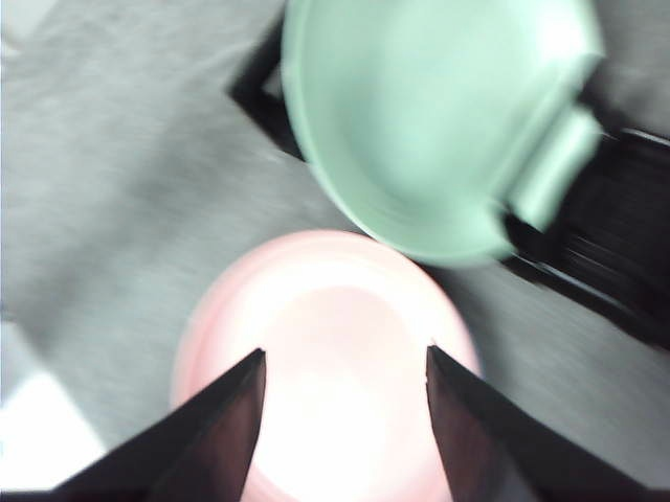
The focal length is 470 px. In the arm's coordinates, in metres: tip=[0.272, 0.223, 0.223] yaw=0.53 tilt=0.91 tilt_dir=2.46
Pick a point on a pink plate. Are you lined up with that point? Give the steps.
Pink plate: pixel (326, 357)
Spot straight below the gripper: (476, 432)
Gap right in the picture ≈ -0.094 m
Gap up in the picture ≈ 0.051 m
Picture right, in the arm's axes = (cos(yaw), sin(yaw)) = (cos(0.53), sin(0.53)) = (0.863, 0.506)
Picture up, in the arm's axes = (-sin(yaw), cos(yaw)) = (-0.506, 0.863)
Move = gap right × picture right + gap up × picture up = -0.094 × (0.863, 0.506) + 0.051 × (-0.506, 0.863) = (-0.107, -0.004) m
Target = tip + move = (0.272, 0.223) + (-0.107, -0.004) = (0.165, 0.219) m
Length of the move = √((-0.107)² + (-0.004)²) = 0.107 m
Lined up (within 0.02 m)? 0.107 ≥ 0.02, so no
